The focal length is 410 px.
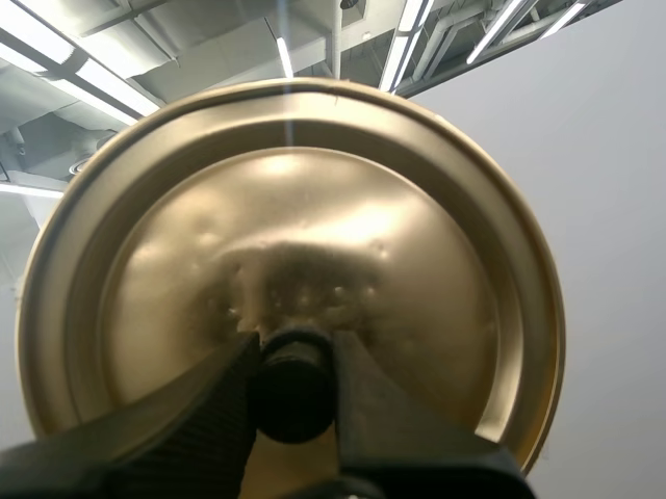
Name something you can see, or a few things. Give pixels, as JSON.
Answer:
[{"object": "gold lid", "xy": [312, 208]}]

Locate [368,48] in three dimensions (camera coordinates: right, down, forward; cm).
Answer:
(30.2, -189.6, 391.0)

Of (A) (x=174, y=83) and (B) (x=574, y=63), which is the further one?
(A) (x=174, y=83)

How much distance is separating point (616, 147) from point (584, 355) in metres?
0.280

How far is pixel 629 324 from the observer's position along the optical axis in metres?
0.506

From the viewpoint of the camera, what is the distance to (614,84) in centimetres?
55.1

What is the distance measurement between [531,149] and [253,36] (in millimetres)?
3137

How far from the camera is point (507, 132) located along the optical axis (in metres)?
0.574

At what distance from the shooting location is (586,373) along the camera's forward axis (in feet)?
1.668

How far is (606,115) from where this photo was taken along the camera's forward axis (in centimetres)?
54.8

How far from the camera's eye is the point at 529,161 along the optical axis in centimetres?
56.2

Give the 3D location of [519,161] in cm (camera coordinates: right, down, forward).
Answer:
(25.4, -11.5, 56.4)

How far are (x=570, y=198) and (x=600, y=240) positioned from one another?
0.067 meters

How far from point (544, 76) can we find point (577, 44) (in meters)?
0.062

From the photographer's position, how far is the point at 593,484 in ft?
1.552

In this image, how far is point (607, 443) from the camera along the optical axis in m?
0.477

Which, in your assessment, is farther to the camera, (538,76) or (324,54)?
(324,54)
